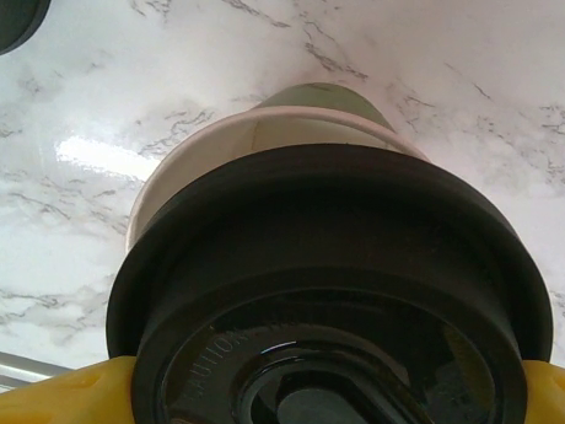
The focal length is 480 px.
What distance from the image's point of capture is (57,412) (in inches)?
2.89

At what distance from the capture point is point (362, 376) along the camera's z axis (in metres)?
0.078

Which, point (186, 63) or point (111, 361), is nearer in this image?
point (111, 361)

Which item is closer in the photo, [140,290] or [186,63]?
[140,290]

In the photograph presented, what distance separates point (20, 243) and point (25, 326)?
0.179 feet

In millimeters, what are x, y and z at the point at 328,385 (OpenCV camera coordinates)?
(8, 28, 80)

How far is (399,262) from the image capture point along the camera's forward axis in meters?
0.070

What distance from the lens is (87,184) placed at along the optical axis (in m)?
0.244

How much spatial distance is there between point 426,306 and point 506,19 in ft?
0.541

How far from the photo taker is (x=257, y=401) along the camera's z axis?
0.084 meters

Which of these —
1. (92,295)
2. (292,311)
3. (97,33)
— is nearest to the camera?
(292,311)

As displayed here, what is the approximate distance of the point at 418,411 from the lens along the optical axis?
0.268 feet

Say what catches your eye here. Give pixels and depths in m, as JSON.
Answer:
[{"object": "black lid", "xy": [324, 268], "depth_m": 0.068}]

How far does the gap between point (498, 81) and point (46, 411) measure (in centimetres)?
19.6

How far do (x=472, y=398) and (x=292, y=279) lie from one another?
0.129 feet

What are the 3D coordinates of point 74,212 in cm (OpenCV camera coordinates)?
(-10.4, 0.0, 25.2)

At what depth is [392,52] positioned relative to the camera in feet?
0.652

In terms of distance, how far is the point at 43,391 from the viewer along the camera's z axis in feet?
0.262
